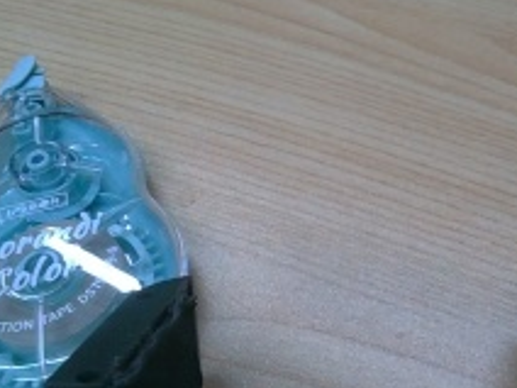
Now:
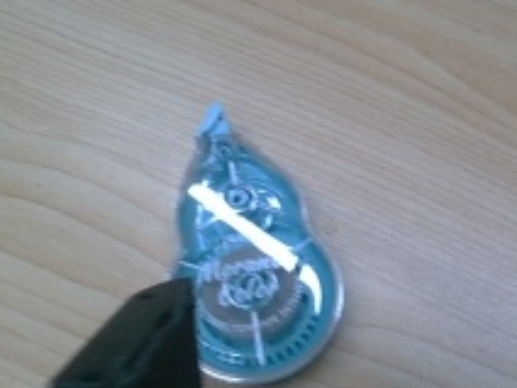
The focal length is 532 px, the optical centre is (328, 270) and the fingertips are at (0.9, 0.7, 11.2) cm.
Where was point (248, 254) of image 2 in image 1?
[41, 225]
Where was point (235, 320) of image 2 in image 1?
[7, 317]
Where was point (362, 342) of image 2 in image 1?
[226, 342]
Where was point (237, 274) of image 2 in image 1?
[21, 253]
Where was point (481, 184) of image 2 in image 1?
[389, 129]
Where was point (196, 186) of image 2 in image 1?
out of view
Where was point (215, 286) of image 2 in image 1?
out of view
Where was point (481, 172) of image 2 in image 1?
[388, 116]
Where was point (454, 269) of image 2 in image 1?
[357, 233]
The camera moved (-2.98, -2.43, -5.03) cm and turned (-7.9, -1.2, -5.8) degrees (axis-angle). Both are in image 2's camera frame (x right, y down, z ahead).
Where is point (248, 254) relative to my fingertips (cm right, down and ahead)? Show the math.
Same point in image 1: (41, 225)
Lens distortion: small
With the camera's turn undone = (41, 225) rotated by (7.9, 1.2, 5.8) degrees = (58, 122)
Disparity in x = 58 − 248 = -190 px
Pixels from centre = 58 − 328 = -270 px
Depth = (focal length × move right − pixels from centre × move ahead) ÷ disparity = (532 × (-2.98) − (-270) × (-5.03)) ÷ (-190) = (-1585.36 − 1358.1) ÷ (-190) = -2943.46 ÷ (-190) = 15.5 cm
Right of the camera = (x − centre x) × depth ÷ focal length = (248 − 328) × 15.5 ÷ 532 = -2.3 cm
Down from the camera = (y − centre y) × depth ÷ focal length = (254 − 270) × 15.5 ÷ 532 = -0.5 cm
Offset = (right, down, depth) − fingertips = (-2.3, -0.5, 15.5) − (0.9, 0.7, 11.2) = (-3.2, -1.2, 4.3) cm
Between the fingers? no
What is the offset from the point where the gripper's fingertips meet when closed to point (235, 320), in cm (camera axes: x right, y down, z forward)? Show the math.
Same point in image 1: (7, 317)
Lens distortion: small
With the camera's turn undone = (7, 317) rotated by (7.9, 1.2, 5.8) degrees = (22, 212)
Disparity in x = 22 − 235 = -213 px
Pixels from centre = 22 − 328 = -306 px
Depth = (focal length × move right − pixels from centre × move ahead) ÷ disparity = (532 × (-2.98) − (-306) × (-5.03)) ÷ (-213) = (-1585.36 − 1539.18) ÷ (-213) = -3124.54 ÷ (-213) = 14.7 cm
Right of the camera = (x − centre x) × depth ÷ focal length = (235 − 328) × 14.7 ÷ 532 = -2.6 cm
Down from the camera = (y − centre y) × depth ÷ focal length = (320 − 270) × 14.7 ÷ 532 = 1.4 cm
Offset = (right, down, depth) − fingertips = (-2.6, 1.4, 14.7) − (0.9, 0.7, 11.2) = (-3.5, 0.7, 3.5) cm
Between the fingers? no
